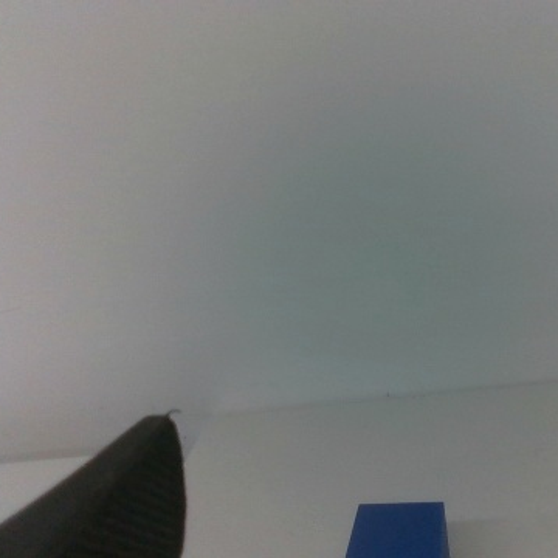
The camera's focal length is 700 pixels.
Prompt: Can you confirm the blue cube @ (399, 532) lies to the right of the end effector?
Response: Yes

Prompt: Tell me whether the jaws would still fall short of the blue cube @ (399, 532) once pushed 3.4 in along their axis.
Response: Yes

